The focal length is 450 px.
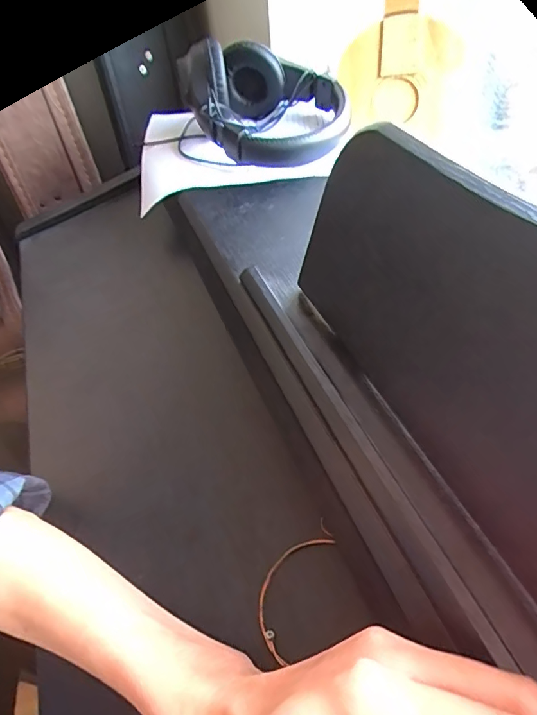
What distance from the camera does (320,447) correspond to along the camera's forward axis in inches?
10.44

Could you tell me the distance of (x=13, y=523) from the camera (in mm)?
298

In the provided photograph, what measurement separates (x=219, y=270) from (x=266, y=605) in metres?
0.250

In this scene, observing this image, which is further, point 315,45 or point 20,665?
point 315,45

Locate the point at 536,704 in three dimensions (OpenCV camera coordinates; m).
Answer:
(0.086, 0.112, 0.143)

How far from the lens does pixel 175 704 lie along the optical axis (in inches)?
7.54

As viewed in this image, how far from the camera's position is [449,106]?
556 millimetres

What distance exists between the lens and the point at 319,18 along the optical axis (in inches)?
27.16

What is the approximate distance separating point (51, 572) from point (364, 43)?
24.68 inches

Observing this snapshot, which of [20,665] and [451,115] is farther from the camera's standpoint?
[20,665]

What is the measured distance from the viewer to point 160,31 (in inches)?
34.45

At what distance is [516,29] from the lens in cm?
53.0

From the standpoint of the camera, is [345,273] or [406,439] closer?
[406,439]

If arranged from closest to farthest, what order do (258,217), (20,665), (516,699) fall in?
(516,699), (258,217), (20,665)

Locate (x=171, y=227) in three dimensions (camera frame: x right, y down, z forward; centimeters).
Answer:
(-11.0, -14.9, 50.9)

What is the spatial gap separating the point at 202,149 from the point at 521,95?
41.2 centimetres

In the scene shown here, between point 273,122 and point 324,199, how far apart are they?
335 millimetres

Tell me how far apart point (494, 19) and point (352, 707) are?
0.672 metres

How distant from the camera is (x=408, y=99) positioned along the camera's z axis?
55.0 cm

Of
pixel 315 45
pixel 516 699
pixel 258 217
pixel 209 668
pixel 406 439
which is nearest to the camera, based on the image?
pixel 516 699

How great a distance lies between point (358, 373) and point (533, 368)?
110 millimetres

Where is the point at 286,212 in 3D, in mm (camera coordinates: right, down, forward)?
(17, -133, 408)

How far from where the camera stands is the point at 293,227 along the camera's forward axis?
0.389m
